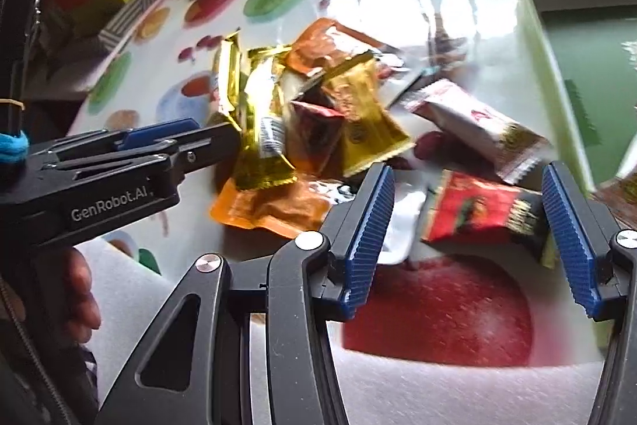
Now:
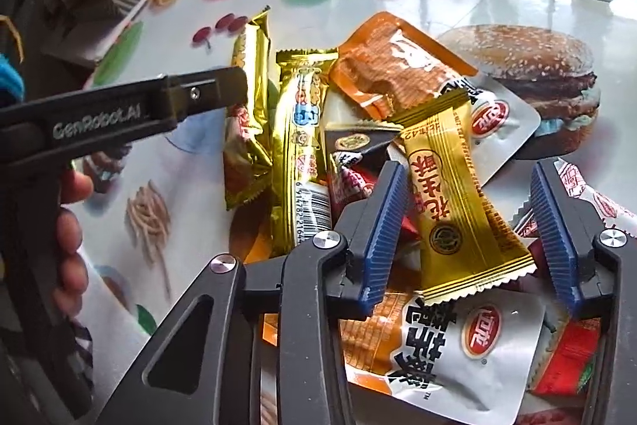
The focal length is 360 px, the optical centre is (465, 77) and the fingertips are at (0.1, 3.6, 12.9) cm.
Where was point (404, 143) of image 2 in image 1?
[331, 83]
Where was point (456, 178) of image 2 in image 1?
[361, 95]
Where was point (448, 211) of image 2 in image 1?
[357, 114]
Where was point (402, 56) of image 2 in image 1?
[333, 42]
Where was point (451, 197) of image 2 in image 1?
[359, 107]
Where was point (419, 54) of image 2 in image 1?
[345, 39]
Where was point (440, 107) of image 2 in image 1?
[354, 63]
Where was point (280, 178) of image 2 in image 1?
[249, 130]
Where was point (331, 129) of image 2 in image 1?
[287, 93]
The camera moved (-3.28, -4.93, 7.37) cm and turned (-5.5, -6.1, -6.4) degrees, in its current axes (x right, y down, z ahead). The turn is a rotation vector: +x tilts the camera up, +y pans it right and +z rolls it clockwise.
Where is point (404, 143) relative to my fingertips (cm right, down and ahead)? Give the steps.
In image 1: (331, 83)
Lens distortion: small
Corrected for the turn = (331, 83) rotated by (5.5, 6.1, 6.4) degrees = (375, 36)
Parallax in y = 36 - 143 = -107 px
Pixels from centre = 36 - 77 = -41 px
Depth = (focal length * move down - pixels from centre * move ahead) / parallax = (360 * (-4.93) - (-41) * 7.37) / (-107) = (-1774.8 - (-302.17)) / (-107) = -1472.63 / (-107) = 13.8 cm
Right of the camera = (x - centre x) * depth / focal length = (404 - 465) * 13.8 / 360 = -2.3 cm
Down from the camera = (y - centre y) * depth / focal length = (143 - 77) * 13.8 / 360 = 2.5 cm
From the fingertips = (right, down, depth) - fingertips = (-2.3, 2.5, 13.8) - (0.1, 3.6, 12.9) = (-2.4, -1.1, 0.9) cm
Between the fingers? maybe
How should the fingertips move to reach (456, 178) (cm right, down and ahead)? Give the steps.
In image 1: (361, 95)
Lens distortion: small
Corrected for the turn = (361, 95) rotated by (5.5, 6.1, 6.4) degrees = (402, 51)
Parallax in y = 51 - 178 = -127 px
Pixels from centre = 51 - 77 = -26 px
Depth = (focal length * move down - pixels from centre * move ahead) / parallax = (360 * (-4.93) - (-26) * 7.37) / (-127) = (-1774.8 - (-191.62)) / (-127) = -1583.18 / (-127) = 12.5 cm
Right of the camera = (x - centre x) * depth / focal length = (456 - 465) * 12.5 / 360 = -0.3 cm
Down from the camera = (y - centre y) * depth / focal length = (178 - 77) * 12.5 / 360 = 3.5 cm
From the fingertips = (right, down, depth) - fingertips = (-0.3, 3.5, 12.5) - (0.1, 3.6, 12.9) = (-0.4, -0.1, -0.4) cm
Between the fingers? yes
